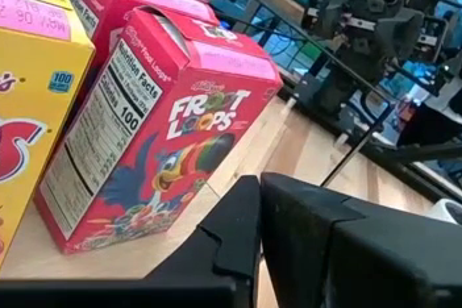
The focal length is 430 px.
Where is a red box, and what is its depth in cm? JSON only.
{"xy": [186, 84], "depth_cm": 17.0}
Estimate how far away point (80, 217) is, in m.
0.20
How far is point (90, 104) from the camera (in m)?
0.20
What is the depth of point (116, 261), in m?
0.22
